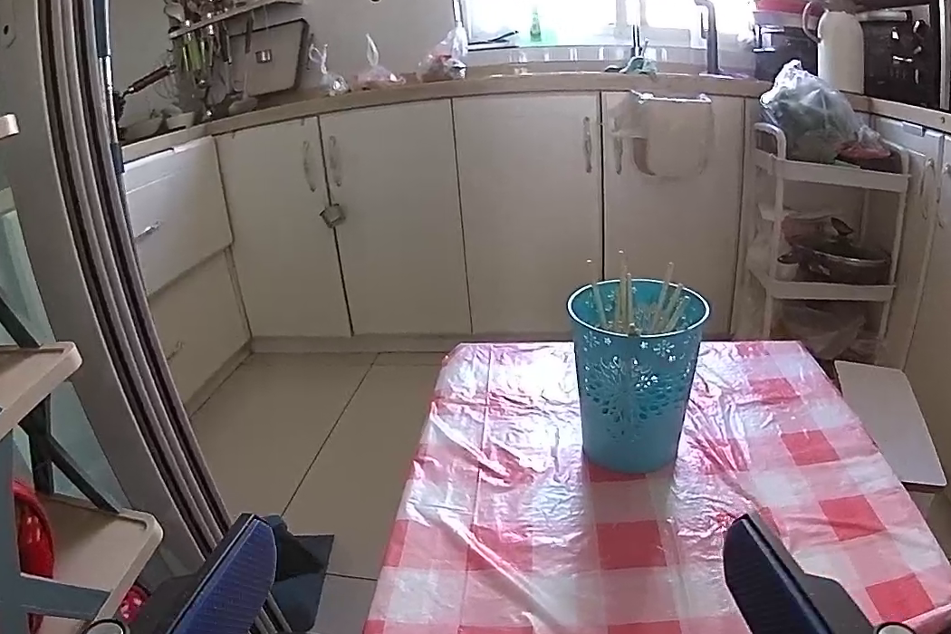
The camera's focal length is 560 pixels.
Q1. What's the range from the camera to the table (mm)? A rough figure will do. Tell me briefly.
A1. Looking through the camera, the table is about 386 mm away.

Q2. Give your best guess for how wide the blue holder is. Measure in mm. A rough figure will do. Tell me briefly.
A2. The blue holder has a width of 113 mm.

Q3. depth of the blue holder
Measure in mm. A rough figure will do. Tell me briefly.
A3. The blue holder sits 473 mm from the camera.

